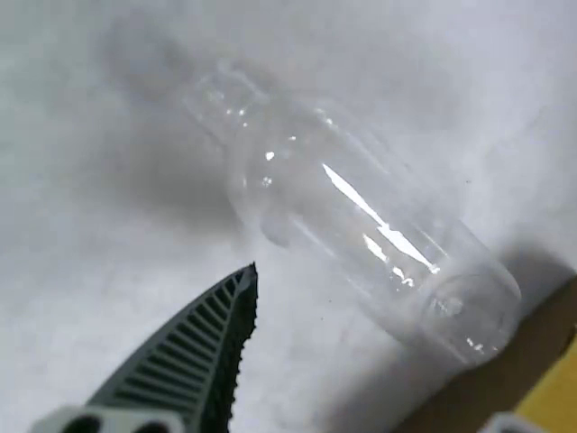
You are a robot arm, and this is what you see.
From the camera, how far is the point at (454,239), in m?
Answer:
0.161 m
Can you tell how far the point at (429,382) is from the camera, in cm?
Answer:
17.2 cm
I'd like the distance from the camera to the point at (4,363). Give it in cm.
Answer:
12.6 cm
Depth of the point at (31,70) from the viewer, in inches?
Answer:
4.5 in
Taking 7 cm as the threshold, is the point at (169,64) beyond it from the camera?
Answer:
yep
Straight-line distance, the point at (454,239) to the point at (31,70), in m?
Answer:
0.154 m
